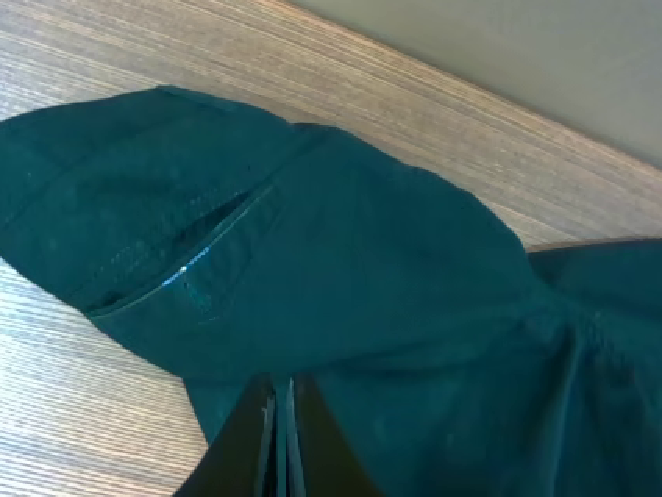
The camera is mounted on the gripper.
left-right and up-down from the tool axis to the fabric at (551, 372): right by 16.0cm; down by 14.4cm
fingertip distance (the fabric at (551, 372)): 26.8cm
